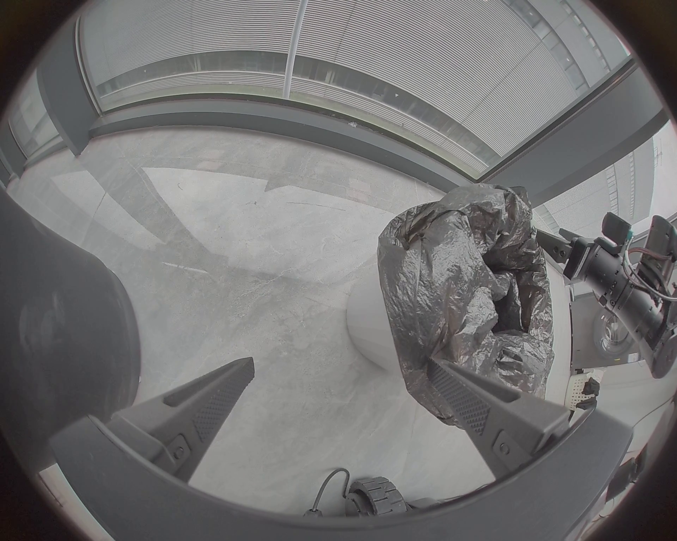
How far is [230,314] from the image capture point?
260 mm

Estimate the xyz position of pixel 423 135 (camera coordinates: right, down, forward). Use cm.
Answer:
(23.8, -38.0, 40.8)

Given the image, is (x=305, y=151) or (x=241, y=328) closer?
(x=241, y=328)

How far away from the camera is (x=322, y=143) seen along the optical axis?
1.275ft

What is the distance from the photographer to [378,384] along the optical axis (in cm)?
30.0

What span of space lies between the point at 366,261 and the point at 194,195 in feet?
1.189

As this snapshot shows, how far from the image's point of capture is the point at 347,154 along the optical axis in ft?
1.336

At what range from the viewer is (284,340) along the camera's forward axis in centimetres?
27.6

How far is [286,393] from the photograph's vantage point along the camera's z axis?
255mm

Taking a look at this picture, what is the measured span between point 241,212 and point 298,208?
107mm

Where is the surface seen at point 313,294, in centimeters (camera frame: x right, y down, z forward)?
(-4.2, 3.8, 30.7)

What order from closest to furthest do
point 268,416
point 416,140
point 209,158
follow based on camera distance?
point 268,416
point 209,158
point 416,140

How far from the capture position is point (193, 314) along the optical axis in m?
0.241

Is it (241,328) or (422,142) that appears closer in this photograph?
(241,328)

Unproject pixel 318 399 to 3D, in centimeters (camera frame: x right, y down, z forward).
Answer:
(-3.2, 21.2, 26.6)

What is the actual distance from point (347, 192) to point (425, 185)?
260 mm

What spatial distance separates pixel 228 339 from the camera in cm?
25.0

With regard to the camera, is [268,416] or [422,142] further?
[422,142]

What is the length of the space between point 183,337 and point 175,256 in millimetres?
137

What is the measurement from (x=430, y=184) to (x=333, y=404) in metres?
0.591

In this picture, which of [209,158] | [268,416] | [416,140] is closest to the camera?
[268,416]

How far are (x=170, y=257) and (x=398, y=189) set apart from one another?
1.673 feet

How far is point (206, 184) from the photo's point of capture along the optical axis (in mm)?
291
